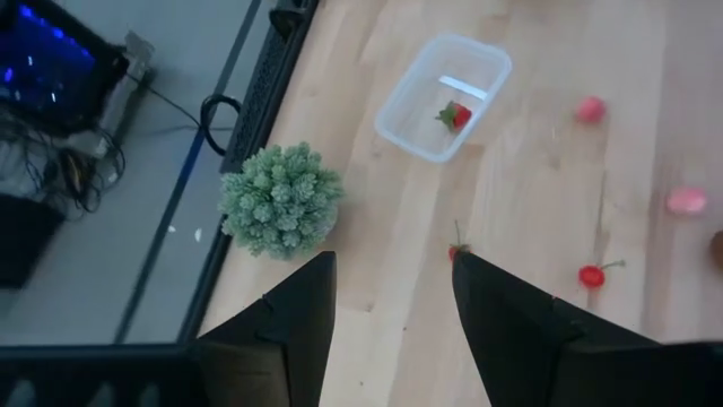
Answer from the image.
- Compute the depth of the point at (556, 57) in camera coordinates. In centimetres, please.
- 49.3 centimetres
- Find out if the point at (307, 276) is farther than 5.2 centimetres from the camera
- yep
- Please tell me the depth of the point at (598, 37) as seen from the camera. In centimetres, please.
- 48.1 centimetres
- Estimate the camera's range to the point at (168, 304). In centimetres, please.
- 162.5 centimetres
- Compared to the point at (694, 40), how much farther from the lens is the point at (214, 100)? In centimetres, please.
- 113.4 centimetres
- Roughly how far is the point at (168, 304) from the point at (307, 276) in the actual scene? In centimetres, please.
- 181.2 centimetres
